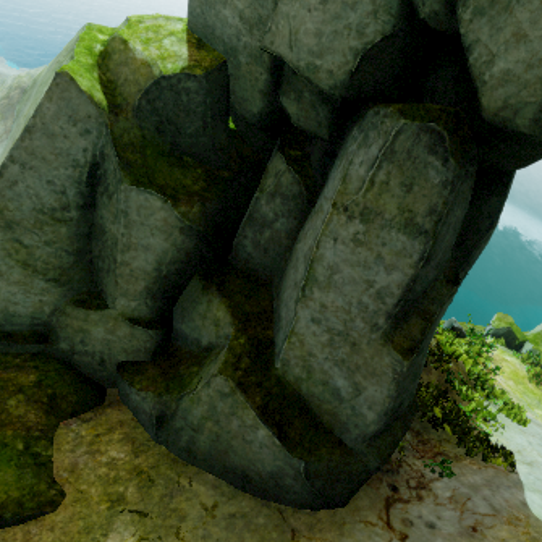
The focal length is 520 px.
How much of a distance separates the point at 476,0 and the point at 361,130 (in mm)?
2572

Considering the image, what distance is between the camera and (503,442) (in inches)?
470

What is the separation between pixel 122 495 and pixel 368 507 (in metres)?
4.23

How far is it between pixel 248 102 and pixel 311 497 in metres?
7.34

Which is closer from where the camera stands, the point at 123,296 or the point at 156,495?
the point at 156,495

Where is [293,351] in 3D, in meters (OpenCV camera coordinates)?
(0.44, 1.39, 9.02)

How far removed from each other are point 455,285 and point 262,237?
3.75m

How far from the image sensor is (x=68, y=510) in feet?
27.6

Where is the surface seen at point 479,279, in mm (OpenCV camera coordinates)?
(27702, 1015, 65612)

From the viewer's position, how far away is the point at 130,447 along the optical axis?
9.53 meters

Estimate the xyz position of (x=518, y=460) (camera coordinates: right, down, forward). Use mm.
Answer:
(5613, 4261, 11231)

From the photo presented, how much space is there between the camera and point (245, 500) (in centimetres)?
916

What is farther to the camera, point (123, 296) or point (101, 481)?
point (123, 296)

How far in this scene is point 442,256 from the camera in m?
8.24

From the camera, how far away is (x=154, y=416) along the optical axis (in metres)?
9.61

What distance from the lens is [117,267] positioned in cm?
988

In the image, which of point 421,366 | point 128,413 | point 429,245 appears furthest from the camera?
point 128,413

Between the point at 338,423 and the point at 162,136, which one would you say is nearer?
the point at 338,423

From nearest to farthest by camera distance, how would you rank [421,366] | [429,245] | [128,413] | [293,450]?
[429,245], [293,450], [421,366], [128,413]

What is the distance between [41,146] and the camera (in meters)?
9.20

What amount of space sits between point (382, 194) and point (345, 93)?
173 centimetres

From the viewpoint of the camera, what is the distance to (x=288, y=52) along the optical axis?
8.21m

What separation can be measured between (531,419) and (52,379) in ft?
44.5
